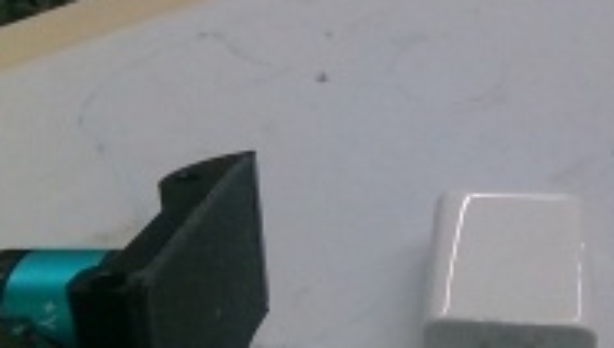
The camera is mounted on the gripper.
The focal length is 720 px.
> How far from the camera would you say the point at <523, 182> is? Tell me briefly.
9.9 inches, roughly.
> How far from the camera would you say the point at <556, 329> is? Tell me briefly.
7.0 inches, roughly.
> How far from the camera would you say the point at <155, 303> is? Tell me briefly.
3.0 inches, roughly.
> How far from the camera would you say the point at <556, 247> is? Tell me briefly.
7.7 inches, roughly.
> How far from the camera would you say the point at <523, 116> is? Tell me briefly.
10.9 inches, roughly.
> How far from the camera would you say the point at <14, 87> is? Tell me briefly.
13.4 inches, roughly.
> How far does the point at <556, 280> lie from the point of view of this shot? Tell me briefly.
7.3 inches, roughly.
